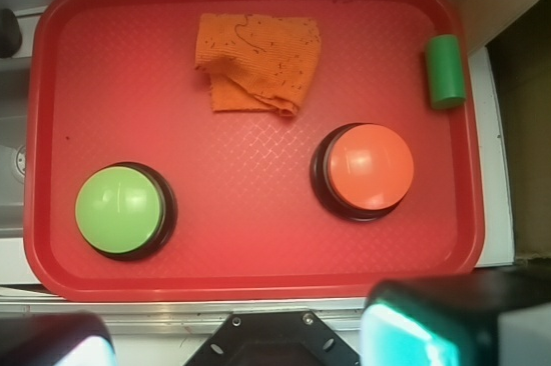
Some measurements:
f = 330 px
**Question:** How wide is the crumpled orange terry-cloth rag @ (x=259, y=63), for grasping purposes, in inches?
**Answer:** about 3.9 inches

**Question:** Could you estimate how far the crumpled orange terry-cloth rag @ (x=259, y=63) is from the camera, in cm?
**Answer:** about 27.6 centimeters

